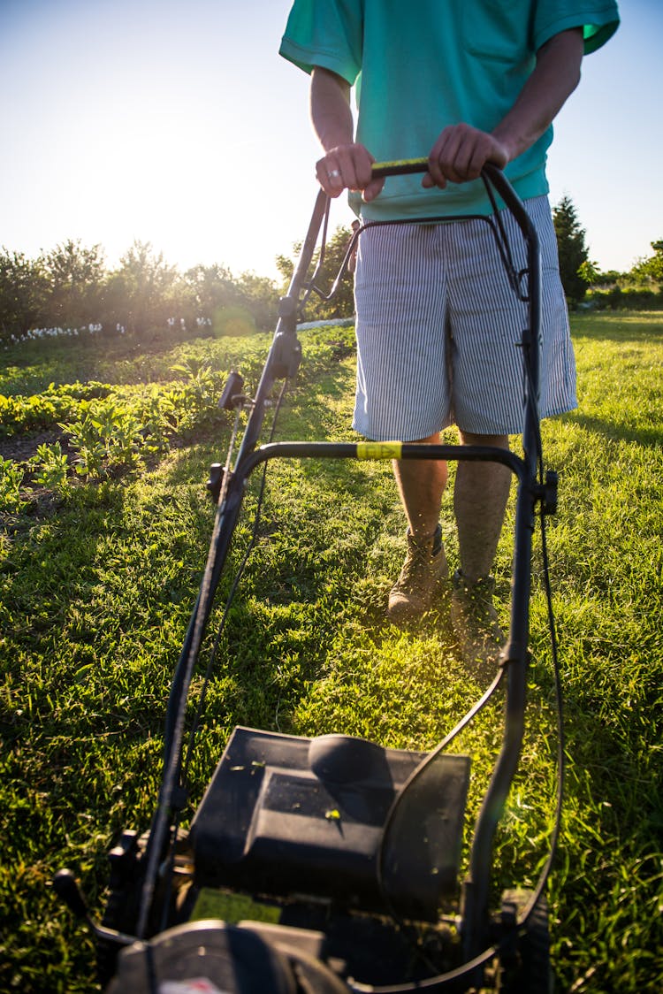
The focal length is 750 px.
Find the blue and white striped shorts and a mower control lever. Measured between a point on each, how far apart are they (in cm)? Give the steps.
Blue and white striped shorts: at (454, 330), depth: about 161.3 cm
Mower control lever: at (80, 907), depth: about 96.7 cm
Offset across the image: about 106.1 cm
Depth offset = 161.3 - 96.7 = 64.6 cm
Distance = sqrt(offset across the image^2 + depth offset^2) = sqrt(106.1^2 + 64.6^2) = 124.2 cm
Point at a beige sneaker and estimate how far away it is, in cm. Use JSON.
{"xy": [476, 623], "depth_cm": 173.2}
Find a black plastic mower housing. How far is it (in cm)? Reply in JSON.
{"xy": [332, 823], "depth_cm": 101.7}
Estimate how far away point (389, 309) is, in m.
1.635
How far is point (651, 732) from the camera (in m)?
1.483
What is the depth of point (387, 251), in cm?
162.8
